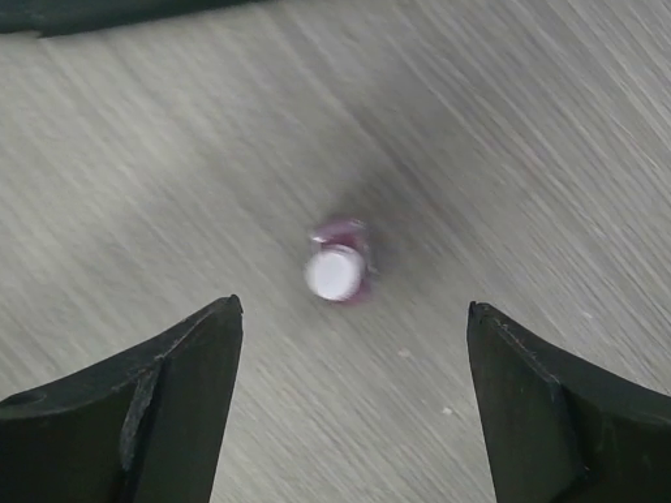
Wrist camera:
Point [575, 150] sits 22 centimeters from the camera.
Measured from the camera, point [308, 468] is 25 centimeters away.
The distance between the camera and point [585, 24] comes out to 21 centimeters.
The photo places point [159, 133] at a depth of 24 centimeters.
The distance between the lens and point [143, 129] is 24 centimeters.
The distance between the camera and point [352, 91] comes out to 23 centimeters.
